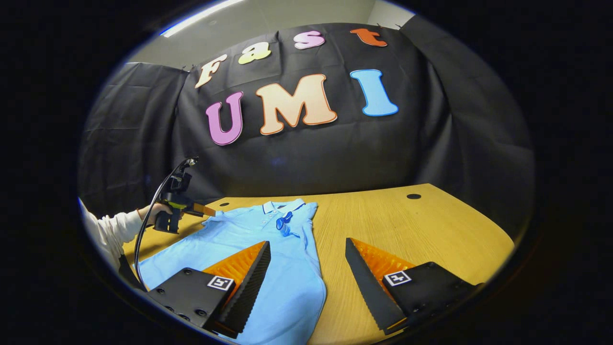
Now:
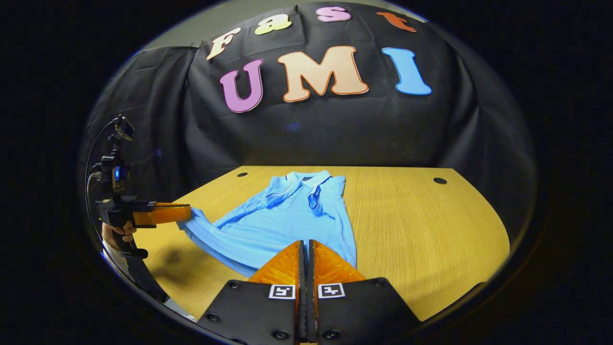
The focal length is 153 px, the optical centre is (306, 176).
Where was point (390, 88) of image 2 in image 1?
[357, 113]
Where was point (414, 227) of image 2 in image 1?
[381, 241]
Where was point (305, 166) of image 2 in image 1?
[283, 196]
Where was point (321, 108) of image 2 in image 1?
[294, 139]
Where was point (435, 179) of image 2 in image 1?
[408, 195]
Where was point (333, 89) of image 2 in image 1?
[304, 120]
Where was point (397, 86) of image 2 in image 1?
[364, 110]
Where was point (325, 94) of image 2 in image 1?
[297, 126]
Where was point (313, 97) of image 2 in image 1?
[287, 130]
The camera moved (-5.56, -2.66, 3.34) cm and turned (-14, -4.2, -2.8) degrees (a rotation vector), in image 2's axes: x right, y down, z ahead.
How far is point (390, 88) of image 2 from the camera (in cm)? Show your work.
Same point in image 1: (357, 113)
Lens distortion: too large to triangulate
Estimated depth ≈ 44.5 cm
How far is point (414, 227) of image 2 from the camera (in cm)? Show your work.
Same point in image 1: (381, 241)
Lens distortion: too large to triangulate
Estimated depth ≈ 23.9 cm
